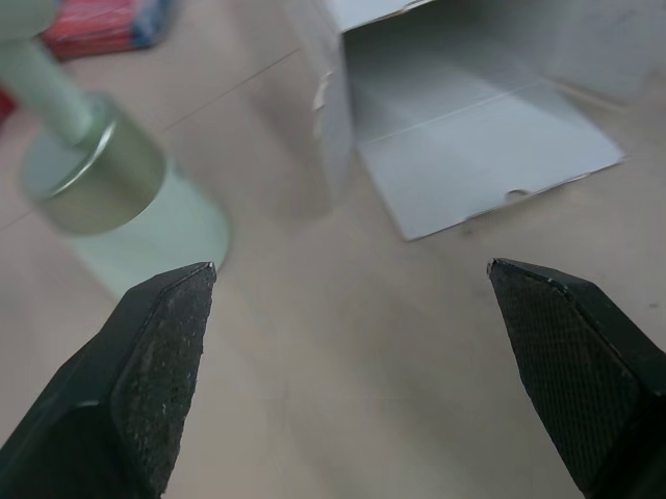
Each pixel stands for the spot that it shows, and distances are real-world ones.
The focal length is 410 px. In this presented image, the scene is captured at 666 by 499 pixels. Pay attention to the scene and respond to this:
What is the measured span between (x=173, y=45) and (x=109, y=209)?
270 mm

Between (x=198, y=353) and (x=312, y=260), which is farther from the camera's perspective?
(x=312, y=260)

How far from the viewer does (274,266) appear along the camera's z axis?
9.44 inches

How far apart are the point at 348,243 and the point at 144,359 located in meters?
0.184

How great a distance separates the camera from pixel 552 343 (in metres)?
0.076

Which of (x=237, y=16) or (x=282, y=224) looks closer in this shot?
(x=282, y=224)

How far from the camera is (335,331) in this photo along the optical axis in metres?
0.215

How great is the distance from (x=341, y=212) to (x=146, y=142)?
0.116 m

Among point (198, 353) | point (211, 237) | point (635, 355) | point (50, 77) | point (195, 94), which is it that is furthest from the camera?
point (195, 94)

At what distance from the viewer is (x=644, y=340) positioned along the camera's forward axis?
6.3cm

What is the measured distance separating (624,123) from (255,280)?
25.9 centimetres

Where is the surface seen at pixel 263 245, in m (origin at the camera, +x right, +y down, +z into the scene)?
(-0.043, -0.001, 0.248)

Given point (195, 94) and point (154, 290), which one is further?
point (195, 94)

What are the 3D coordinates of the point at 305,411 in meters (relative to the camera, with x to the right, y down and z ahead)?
(-0.014, 0.079, 0.195)

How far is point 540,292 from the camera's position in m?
0.080

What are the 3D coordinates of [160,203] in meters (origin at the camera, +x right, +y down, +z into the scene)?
(-0.086, -0.022, 0.200)

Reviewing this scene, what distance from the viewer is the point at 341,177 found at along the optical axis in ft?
0.860

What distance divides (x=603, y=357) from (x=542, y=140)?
9.43 inches

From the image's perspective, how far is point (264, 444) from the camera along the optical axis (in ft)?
0.613

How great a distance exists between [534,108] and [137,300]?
29.2cm

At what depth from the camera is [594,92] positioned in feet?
0.929

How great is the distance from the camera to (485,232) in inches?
9.25

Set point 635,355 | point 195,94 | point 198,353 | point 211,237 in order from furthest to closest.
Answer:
point 195,94
point 211,237
point 198,353
point 635,355
